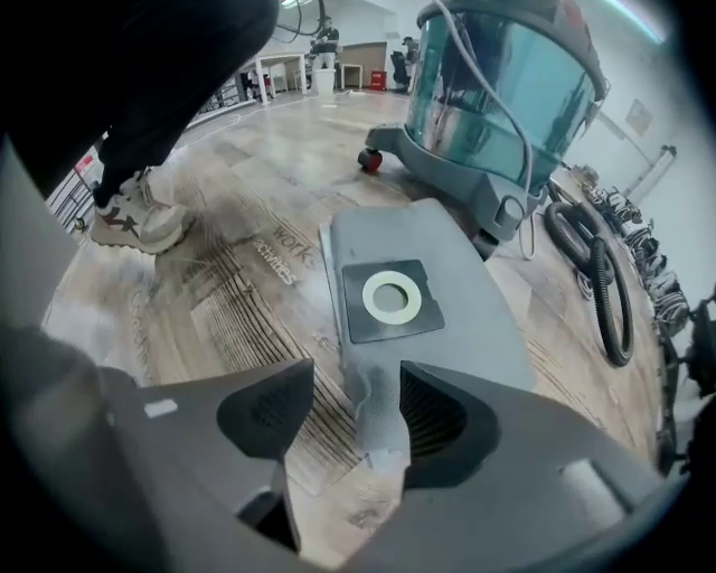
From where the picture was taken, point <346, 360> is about 15.5 centimetres away.
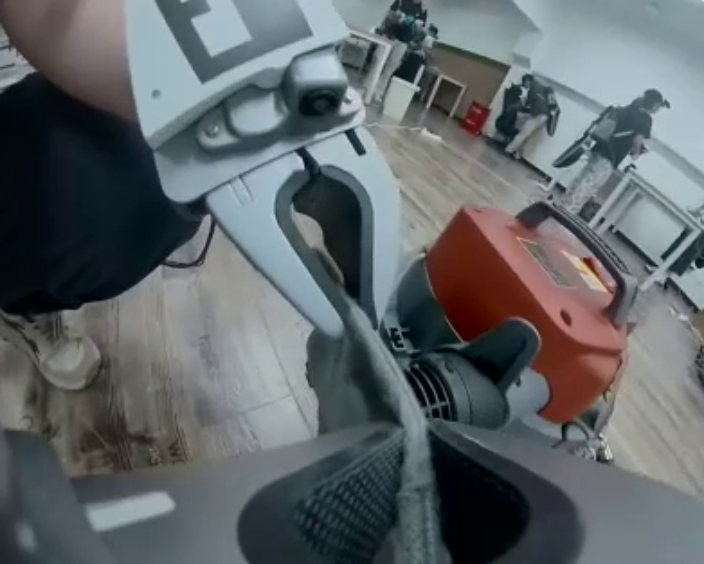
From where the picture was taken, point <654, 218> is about 225.6 centimetres away.
